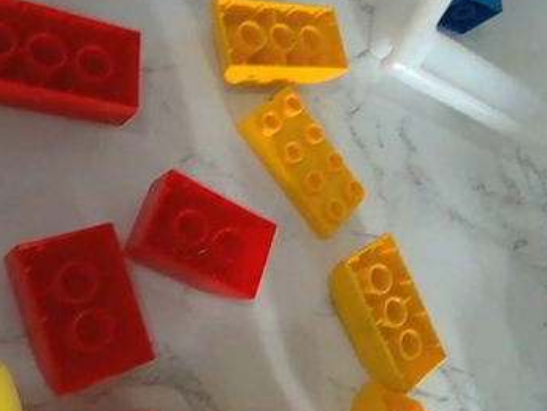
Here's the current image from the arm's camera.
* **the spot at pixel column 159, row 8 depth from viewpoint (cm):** 26.5
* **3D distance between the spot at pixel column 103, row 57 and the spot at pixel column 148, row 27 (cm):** 4.2
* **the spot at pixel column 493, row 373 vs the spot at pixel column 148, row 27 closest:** spot at pixel column 148, row 27
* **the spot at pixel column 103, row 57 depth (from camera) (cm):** 22.5
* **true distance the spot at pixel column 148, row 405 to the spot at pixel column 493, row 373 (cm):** 19.2
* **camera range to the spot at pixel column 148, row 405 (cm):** 22.6
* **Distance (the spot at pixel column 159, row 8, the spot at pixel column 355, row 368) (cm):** 17.8
